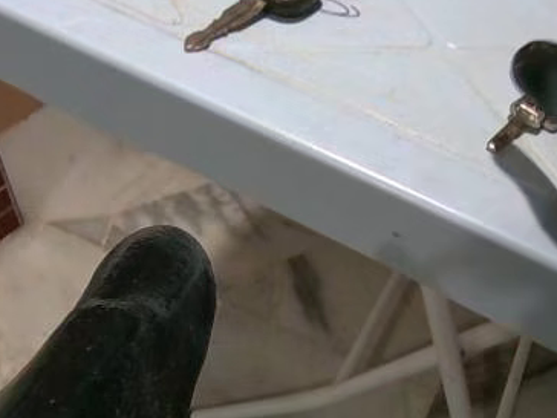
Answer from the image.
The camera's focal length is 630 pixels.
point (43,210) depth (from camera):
1084mm
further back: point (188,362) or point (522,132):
point (522,132)
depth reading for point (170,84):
246mm
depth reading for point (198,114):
244mm
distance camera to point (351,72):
261mm
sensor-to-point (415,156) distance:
229mm
